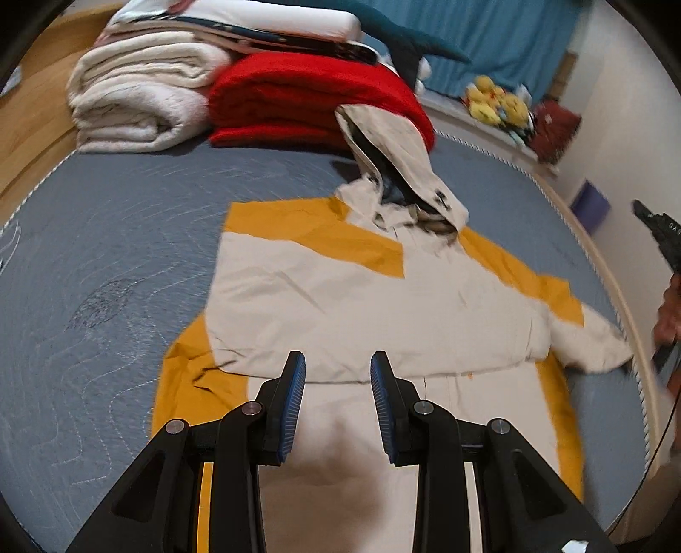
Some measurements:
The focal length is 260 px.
1. So how far away from us is pixel (230,152) in this picture? Round it. Tell me briefly.
About 54cm.
2. how far away is pixel (485,331) from the camera in this shot
Round it. Tell me briefly.
35cm or so.
3. Pixel (224,463) and pixel (478,161): how much farther off is the second one? Round it. Tell me briefly.
83cm behind.
4. Pixel (558,277) is how far from the camera? Round it. Tell me briefly.
Roughly 53cm.
5. How far away does pixel (158,113) sit from the point where this was shot? Round it. Tell me briefly.
Maybe 41cm.
6. What is the distance between the camera and pixel (522,408)? Round it. Tell me briefly.
Depth: 28cm.
